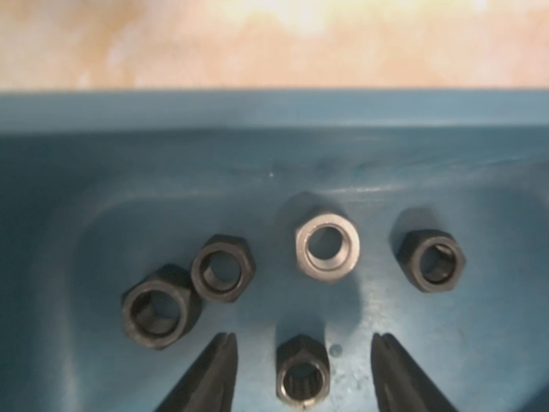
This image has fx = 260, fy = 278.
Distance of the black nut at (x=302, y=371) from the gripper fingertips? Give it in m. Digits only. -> 0.018
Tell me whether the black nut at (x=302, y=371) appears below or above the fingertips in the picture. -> below
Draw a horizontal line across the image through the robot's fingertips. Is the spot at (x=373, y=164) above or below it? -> above
